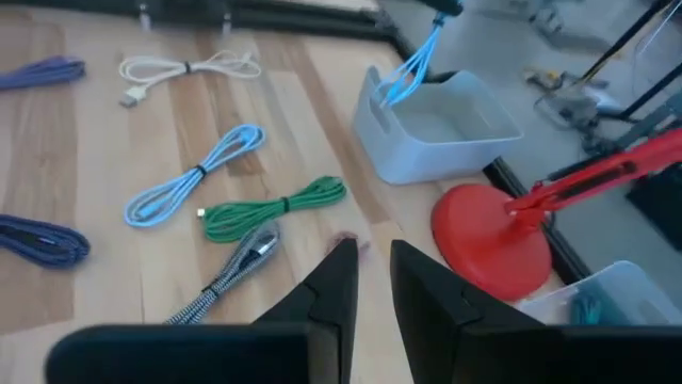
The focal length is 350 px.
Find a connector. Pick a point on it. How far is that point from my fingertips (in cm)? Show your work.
Where the fingertips would meet: pixel (375, 254), depth ≈ 10.9 cm
Connector: pixel (135, 94), depth ≈ 38.9 cm
Forward = object depth - fingertip depth = 38.9 - 10.9 = 28.0 cm
Right of the fingertips ≈ -24.1 cm
Down from the fingertips ≈ -13.1 cm
Total distance = √(forward² + right² + down²) = √(28.0² + (-24.1)² + (-13.1)²) = 39.2 cm
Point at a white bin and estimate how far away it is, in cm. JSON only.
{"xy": [443, 122], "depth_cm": 54.2}
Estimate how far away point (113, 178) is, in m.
0.324
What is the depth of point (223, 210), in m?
0.324
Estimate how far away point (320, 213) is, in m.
0.374
